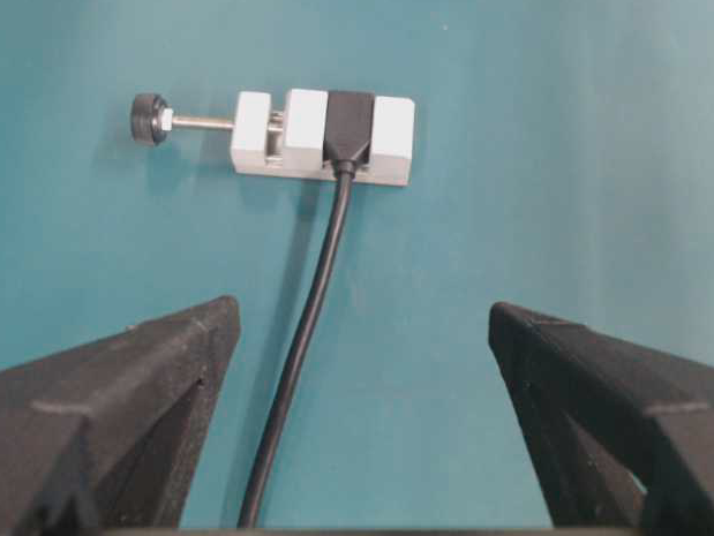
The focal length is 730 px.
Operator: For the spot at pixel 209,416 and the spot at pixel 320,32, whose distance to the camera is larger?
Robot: The spot at pixel 320,32
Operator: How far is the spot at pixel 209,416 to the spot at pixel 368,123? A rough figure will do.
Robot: ~5 in
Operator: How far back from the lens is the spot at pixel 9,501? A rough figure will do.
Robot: ~3 in
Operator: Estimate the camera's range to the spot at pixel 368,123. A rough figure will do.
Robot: ~10 in
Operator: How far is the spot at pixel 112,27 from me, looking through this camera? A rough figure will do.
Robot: ~12 in
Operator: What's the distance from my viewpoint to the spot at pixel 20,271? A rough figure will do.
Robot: ~10 in
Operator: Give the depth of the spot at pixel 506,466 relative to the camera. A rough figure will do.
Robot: ~9 in
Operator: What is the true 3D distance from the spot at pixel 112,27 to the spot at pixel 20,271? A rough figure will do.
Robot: ~4 in
